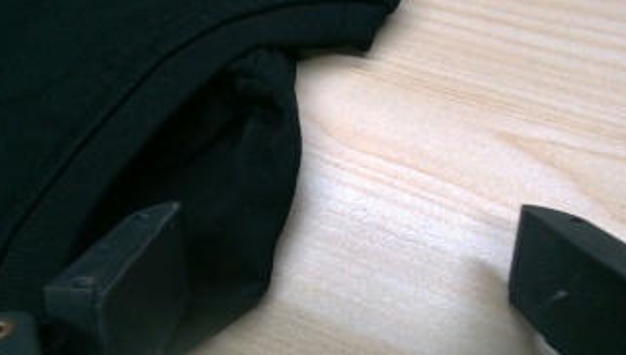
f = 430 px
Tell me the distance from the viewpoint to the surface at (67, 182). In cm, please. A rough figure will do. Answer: 10 centimetres
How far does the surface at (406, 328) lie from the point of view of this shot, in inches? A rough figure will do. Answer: 4 inches
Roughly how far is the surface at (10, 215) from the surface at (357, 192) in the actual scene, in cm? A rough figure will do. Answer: 8 centimetres
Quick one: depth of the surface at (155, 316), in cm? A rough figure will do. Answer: 7 centimetres
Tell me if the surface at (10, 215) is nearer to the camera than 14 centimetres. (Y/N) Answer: Y
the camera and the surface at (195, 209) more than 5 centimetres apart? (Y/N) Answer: Y
